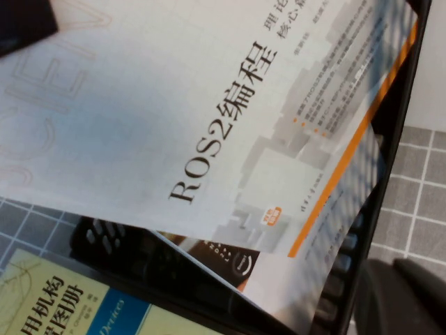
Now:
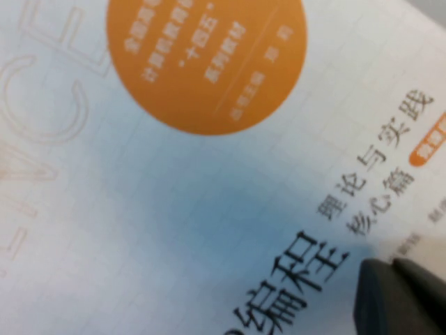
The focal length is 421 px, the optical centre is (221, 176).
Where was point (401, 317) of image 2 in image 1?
on the gripper
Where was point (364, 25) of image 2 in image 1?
out of view
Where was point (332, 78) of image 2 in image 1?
out of view
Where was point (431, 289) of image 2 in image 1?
on the gripper
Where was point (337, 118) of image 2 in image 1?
out of view
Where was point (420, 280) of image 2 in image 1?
on the gripper
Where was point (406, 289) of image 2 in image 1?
on the gripper
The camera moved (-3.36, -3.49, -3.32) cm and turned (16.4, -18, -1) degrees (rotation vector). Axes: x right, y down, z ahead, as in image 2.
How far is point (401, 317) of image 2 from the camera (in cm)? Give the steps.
Same point in image 1: it moves with the camera, so can't triangulate
Depth ~ 8.5 cm
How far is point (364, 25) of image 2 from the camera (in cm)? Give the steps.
Same point in image 1: out of view, so can't triangulate
Depth ~ 11.2 cm
